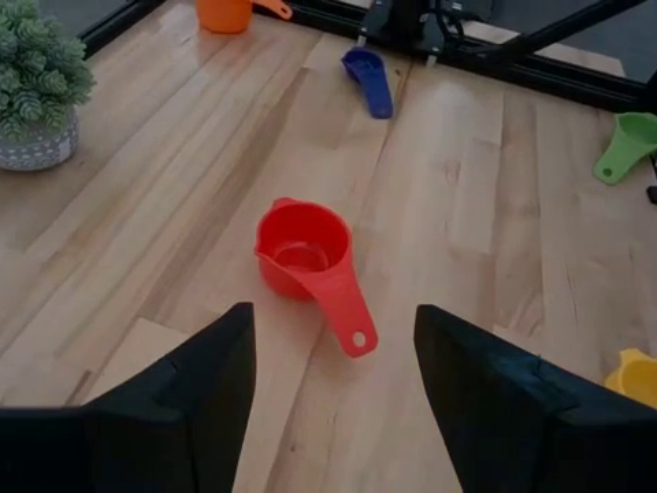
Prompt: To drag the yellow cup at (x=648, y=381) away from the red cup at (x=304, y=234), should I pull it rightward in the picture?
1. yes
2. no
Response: 1. yes

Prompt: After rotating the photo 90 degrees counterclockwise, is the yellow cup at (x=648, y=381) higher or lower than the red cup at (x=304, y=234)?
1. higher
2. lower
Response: 1. higher

